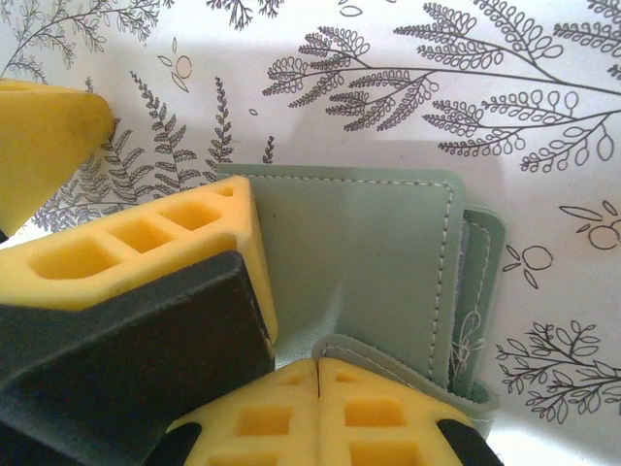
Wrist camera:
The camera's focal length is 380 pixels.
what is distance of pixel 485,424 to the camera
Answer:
Approx. 8.9 centimeters
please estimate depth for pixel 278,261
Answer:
Approx. 10.0 centimeters
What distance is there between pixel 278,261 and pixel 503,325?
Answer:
Approx. 5.7 centimeters
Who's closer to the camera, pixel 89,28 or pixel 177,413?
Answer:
Pixel 177,413
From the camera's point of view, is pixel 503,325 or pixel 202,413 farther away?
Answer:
Pixel 503,325
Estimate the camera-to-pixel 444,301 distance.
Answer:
Approx. 8.3 centimeters
